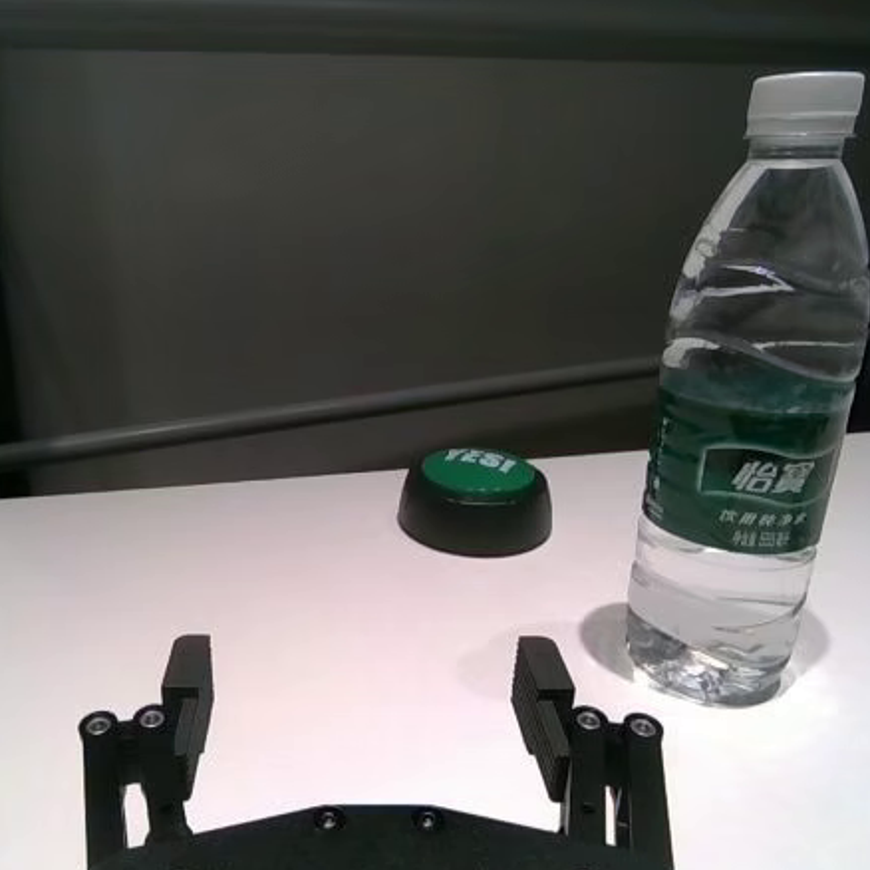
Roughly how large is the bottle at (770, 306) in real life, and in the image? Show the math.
True size ~ 22.1 cm
Edges: (707, 702), (807, 75)
Apparent size = sqrt((807 - 707)**2 + (702 - 75)**2) = 635 px
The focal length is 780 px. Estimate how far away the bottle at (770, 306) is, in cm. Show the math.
Distance from the camera = focal length * true size / apparent size = 780 * 22.1 / 635 = 27.1 cm
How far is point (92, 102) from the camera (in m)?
0.76
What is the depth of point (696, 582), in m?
0.28
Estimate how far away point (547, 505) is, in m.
0.42
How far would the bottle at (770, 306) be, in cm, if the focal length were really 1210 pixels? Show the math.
Distance from the camera = focal length * true size / apparent size = 1210 * 22.1 / 635 = 42.1 cm
